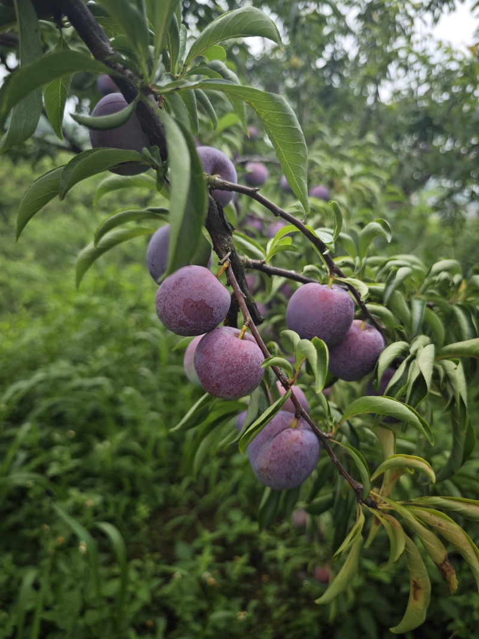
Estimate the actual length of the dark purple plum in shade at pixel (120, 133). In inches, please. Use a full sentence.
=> The overall length of the dark purple plum in shade at pixel (120, 133) works out to 2.1in.
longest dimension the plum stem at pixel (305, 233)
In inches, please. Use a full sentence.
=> Tip to tip, the plum stem at pixel (305, 233) measures about 5.4in.
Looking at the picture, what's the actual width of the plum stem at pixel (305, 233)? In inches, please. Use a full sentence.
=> To grasp the plum stem at pixel (305, 233), the gripper must open about 0.2in.
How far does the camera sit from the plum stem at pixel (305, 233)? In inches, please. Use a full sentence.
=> From the viewpoint of this photo, the plum stem at pixel (305, 233) is 13.8in away.
